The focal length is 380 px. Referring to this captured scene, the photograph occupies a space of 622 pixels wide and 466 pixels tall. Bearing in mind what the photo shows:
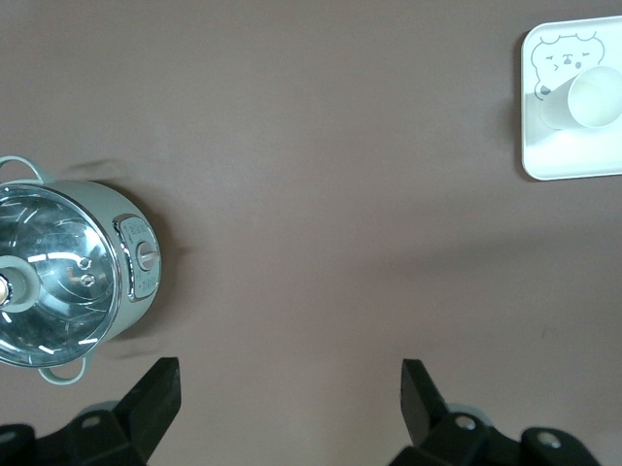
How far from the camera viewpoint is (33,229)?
0.522 m

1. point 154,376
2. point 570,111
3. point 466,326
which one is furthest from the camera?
point 466,326

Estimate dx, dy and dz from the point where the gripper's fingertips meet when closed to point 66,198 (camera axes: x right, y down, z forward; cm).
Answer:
(-29.4, -11.0, 29.6)

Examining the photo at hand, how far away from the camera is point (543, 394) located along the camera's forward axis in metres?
0.615

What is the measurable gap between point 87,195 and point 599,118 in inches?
27.05

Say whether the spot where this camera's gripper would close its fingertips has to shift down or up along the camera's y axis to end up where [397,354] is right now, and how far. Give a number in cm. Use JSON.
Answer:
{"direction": "down", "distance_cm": 13.0}

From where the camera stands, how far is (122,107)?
0.575 meters

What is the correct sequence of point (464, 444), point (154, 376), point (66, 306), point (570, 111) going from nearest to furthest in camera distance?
point (464, 444) → point (154, 376) → point (570, 111) → point (66, 306)

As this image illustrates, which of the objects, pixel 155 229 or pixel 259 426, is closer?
pixel 155 229

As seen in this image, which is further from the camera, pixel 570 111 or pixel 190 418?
pixel 190 418

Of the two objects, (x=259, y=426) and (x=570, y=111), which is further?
(x=259, y=426)

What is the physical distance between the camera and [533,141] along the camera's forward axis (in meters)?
0.560

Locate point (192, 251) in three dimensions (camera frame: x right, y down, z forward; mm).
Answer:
(-194, 24, 603)

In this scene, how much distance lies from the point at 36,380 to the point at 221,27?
2.156 feet

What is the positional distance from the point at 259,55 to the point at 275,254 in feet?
0.991

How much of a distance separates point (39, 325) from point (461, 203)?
2.089 ft

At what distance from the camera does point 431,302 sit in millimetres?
600

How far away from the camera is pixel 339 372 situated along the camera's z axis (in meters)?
0.621

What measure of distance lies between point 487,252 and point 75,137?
0.669m

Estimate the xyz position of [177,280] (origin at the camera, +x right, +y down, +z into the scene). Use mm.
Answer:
(-222, 70, 610)

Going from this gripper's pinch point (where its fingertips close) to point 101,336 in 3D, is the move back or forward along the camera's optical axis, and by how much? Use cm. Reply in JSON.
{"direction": "forward", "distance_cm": 32.3}

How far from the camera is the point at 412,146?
0.569 m

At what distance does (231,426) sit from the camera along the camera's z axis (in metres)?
0.641

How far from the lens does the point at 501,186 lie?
1.879ft

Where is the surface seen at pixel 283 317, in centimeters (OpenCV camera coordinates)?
(-5.0, 13.1, 61.2)

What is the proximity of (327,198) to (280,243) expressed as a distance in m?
0.101

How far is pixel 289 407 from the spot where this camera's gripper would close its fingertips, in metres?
0.521
